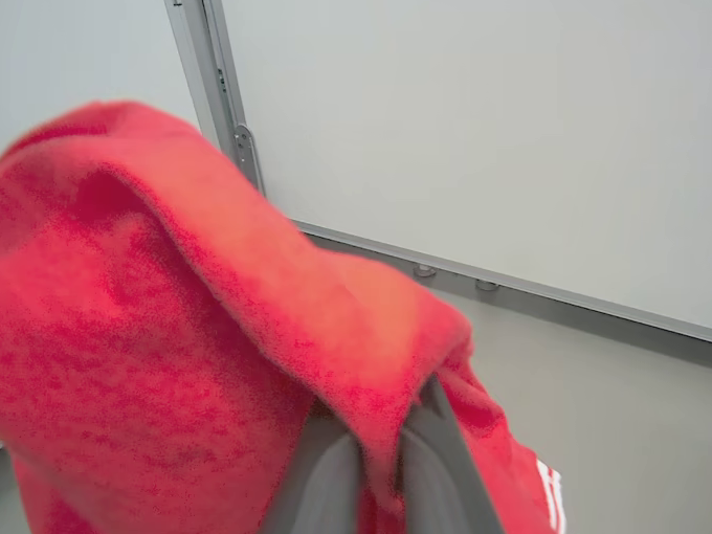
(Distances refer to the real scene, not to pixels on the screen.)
From the spot at pixel (495, 48) to the spot at pixel (610, 319) it is 43.4 cm.
The depth of the spot at pixel (22, 120) is 51.4 cm.
From the spot at pixel (560, 188) to the spot at pixel (22, 120) it is 59.1 cm.
